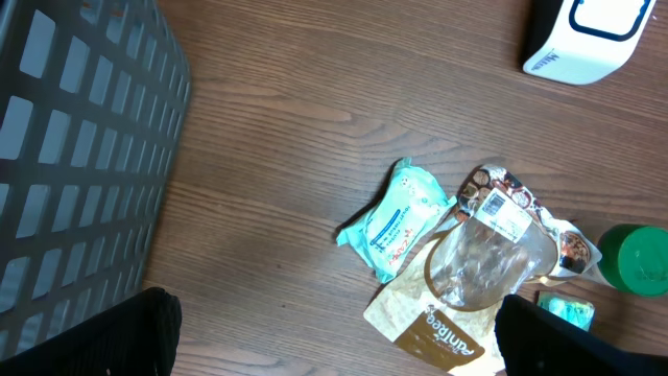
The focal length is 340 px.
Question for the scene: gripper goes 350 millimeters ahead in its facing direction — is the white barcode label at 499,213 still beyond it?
nope
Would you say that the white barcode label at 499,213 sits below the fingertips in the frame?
Nope.
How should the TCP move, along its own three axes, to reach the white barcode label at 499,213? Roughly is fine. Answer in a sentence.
It's 17 centimeters to the right, 11 centimeters down and 24 centimeters forward in the gripper's frame.
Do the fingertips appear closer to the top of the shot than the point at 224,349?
Yep.
